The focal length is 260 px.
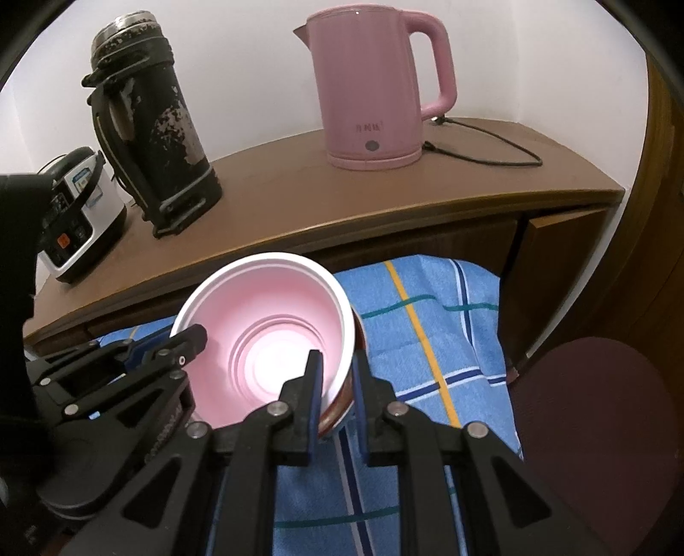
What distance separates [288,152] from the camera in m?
0.426

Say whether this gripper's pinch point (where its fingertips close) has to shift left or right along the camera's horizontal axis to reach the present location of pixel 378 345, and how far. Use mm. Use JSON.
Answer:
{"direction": "right", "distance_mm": 34}

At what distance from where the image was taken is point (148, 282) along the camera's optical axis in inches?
9.80

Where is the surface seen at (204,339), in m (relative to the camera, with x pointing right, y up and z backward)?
(-0.082, -0.030, -0.152)

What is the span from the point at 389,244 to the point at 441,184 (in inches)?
3.93

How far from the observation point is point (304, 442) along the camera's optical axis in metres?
0.068

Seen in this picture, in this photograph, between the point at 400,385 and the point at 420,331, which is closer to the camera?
the point at 400,385

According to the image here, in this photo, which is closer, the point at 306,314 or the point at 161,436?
the point at 161,436

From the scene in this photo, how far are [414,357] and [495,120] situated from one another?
705 millimetres

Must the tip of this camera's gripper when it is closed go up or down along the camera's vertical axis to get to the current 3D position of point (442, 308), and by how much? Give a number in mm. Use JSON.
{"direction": "up", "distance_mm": 23}

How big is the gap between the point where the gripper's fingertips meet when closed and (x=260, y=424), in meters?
0.065

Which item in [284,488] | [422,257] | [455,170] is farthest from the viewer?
[455,170]

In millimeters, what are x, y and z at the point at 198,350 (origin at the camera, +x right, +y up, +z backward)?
(-85, -37, -147)

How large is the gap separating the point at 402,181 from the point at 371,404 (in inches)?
10.74

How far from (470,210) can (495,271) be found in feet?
0.471

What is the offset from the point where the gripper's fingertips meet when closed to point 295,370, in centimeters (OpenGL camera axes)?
(-2.8, -1.7, -4.6)

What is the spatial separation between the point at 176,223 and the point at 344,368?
30.1cm

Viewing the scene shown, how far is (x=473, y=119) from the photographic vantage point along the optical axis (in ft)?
1.605

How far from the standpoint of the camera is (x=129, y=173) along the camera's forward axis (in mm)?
217

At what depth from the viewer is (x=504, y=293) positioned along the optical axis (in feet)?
1.234

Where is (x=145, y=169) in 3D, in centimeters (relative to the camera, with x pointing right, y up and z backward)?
(-22.7, 14.8, -23.0)

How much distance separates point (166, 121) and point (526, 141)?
2.119 feet

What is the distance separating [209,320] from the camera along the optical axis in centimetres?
16.6

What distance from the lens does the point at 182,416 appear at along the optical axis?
0.280ft

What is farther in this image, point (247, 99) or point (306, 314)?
point (247, 99)

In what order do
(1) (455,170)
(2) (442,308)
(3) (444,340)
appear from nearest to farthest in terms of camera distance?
(3) (444,340), (2) (442,308), (1) (455,170)

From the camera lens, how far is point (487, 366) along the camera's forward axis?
219 millimetres
